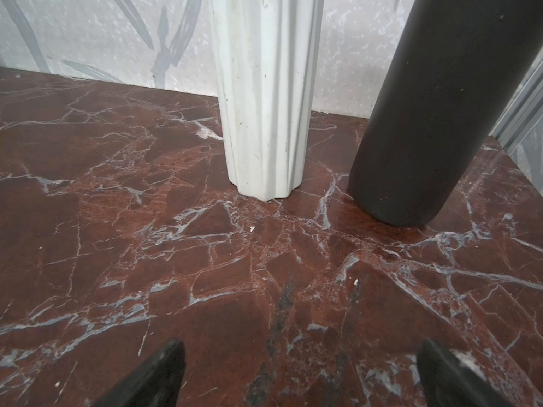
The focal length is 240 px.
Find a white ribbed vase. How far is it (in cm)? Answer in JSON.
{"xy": [266, 33], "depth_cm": 14.6}
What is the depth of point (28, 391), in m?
0.135
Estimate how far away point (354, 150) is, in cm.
32.4
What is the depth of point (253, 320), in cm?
17.1
